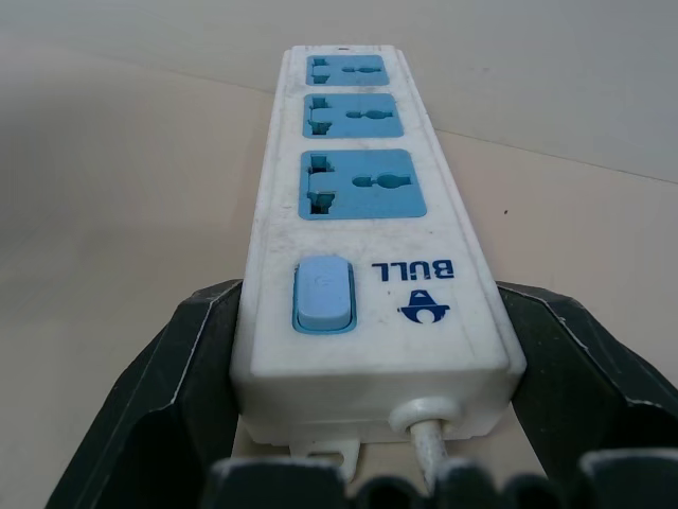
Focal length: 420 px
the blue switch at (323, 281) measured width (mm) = 11
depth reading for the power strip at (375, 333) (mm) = 79
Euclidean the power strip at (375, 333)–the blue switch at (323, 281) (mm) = 15
